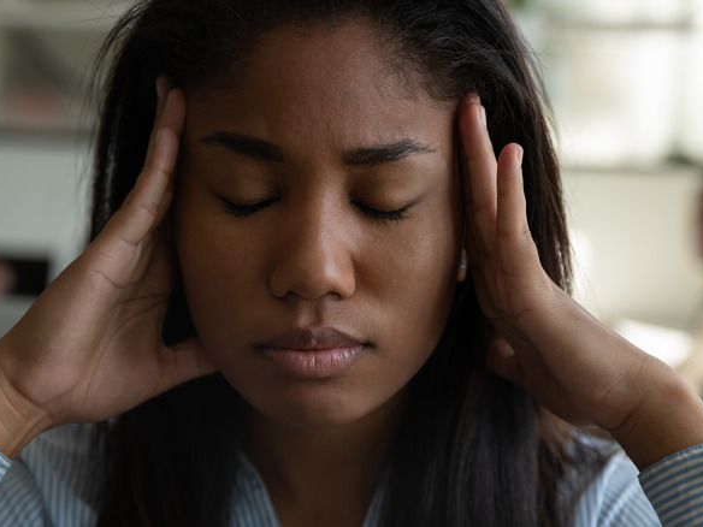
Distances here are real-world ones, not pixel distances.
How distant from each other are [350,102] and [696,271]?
4.79 m

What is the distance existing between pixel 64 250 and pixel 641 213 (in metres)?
3.44

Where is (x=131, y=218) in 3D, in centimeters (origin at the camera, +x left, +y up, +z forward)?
(24, 5, 106)

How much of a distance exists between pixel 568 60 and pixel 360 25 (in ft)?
16.2

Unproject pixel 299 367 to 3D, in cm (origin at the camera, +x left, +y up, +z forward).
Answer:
(5, -10, 96)

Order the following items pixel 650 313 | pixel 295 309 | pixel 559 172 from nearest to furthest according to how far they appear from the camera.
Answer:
pixel 295 309, pixel 559 172, pixel 650 313

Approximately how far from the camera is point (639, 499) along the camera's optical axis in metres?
1.17

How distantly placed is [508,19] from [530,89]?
0.08 meters

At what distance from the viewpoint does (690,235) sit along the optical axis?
17.8ft

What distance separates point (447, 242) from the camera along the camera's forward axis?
101cm

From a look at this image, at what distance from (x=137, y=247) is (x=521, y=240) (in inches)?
16.9

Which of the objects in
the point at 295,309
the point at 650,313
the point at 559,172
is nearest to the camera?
the point at 295,309

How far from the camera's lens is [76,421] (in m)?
1.13

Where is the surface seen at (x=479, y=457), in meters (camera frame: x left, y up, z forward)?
(-0.15, -0.23, 1.14)

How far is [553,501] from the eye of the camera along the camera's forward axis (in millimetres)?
1150

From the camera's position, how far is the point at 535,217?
111 cm

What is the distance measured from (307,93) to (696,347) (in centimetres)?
292

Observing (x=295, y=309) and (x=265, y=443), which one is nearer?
(x=295, y=309)

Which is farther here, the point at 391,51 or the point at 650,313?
the point at 650,313

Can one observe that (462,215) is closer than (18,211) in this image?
Yes

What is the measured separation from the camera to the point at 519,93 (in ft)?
3.52

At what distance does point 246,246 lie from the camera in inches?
38.1

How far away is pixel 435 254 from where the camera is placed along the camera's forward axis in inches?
39.2
